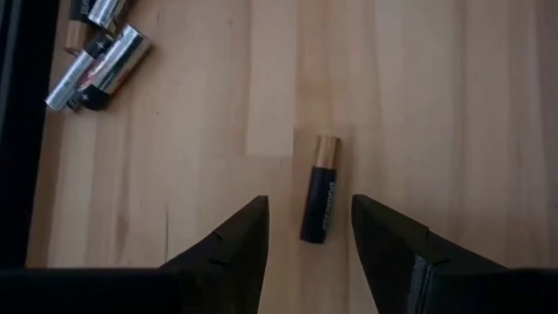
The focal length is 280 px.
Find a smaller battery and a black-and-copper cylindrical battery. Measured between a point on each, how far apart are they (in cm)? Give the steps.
Smaller battery: pixel (113, 17), depth ≈ 15.3 cm
Black-and-copper cylindrical battery: pixel (324, 174), depth ≈ 11.2 cm
Gap in the image plane ≈ 13.7 cm
Depth gap = 15.3 − 11.2 = 4.1 cm
Straight-line distance = √(gap in the image plane² + depth gap²) = √(13.7² + 4.1²) = 14.3 cm
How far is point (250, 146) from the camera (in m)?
0.130
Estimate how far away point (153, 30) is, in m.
0.153
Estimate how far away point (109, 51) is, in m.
0.145
